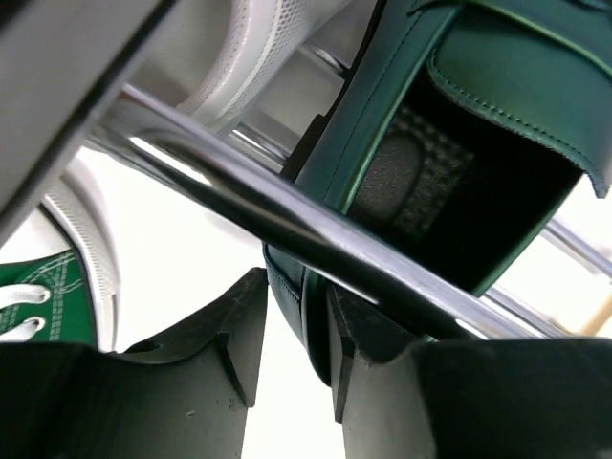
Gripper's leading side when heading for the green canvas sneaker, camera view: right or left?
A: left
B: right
A
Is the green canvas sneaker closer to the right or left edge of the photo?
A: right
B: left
B
